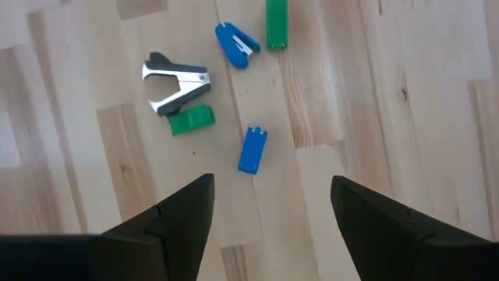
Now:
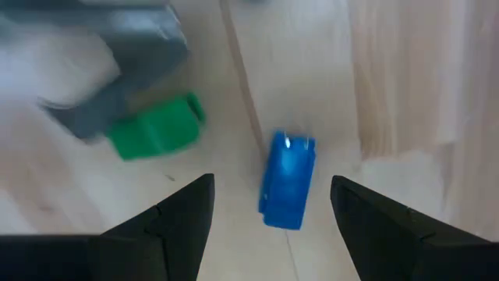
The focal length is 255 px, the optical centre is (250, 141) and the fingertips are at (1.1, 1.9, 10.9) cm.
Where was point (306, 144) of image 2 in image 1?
[262, 131]
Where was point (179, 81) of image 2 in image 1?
[206, 101]
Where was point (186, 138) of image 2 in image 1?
[205, 120]
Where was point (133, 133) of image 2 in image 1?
[181, 119]
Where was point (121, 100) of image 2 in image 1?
[178, 106]
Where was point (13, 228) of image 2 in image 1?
[103, 183]
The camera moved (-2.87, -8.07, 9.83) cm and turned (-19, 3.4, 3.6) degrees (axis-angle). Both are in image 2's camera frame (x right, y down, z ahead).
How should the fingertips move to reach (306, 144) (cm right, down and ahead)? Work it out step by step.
Match in image 1: (262, 131)
Lens distortion: small
With the camera's turn undone = (262, 131) rotated by (19, -3.4, -3.6) degrees = (244, 42)
Parallax in y = 42 - 144 = -102 px
Pixels from centre = 42 - 141 = -99 px
Depth = (focal length · move down - pixels from centre · move ahead) / parallax = (255 · (-8.07) - (-99) · 9.83) / (-102) = (-2057.85 - (-973.17)) / (-102) = -1084.68 / (-102) = 10.6 cm
Right of the camera = (x - centre x) · depth / focal length = (306 - 250) · 10.6 / 255 = 2.3 cm
Down from the camera = (y - centre y) · depth / focal length = (144 - 141) · 10.6 / 255 = 0.1 cm
From the fingertips = (right, down, depth) - fingertips = (2.3, 0.1, 10.6) - (1.1, 1.9, 10.9) = (1.2, -1.8, -0.3) cm
Between the fingers? maybe
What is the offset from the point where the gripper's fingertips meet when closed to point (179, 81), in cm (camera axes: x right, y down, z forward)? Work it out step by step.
Match in image 1: (206, 101)
Lens distortion: small
With the camera's turn undone = (206, 101) rotated by (19, -3.4, -3.6) degrees = (178, 9)
Parallax in y = 9 - 81 = -72 px
Pixels from centre = 9 - 141 = -132 px
Depth = (focal length · move down - pixels from centre · move ahead) / parallax = (255 · (-8.07) - (-132) · 9.83) / (-72) = (-2057.85 - (-1297.56)) / (-72) = -760.29 / (-72) = 10.6 cm
Right of the camera = (x - centre x) · depth / focal length = (179 - 250) · 10.6 / 255 = -3.0 cm
Down from the camera = (y - centre y) · depth / focal length = (81 - 141) · 10.6 / 255 = -2.5 cm
From the fingertips = (right, down, depth) - fingertips = (-3.0, -2.5, 10.6) - (1.1, 1.9, 10.9) = (-4.1, -4.4, -0.3) cm
Between the fingers? no
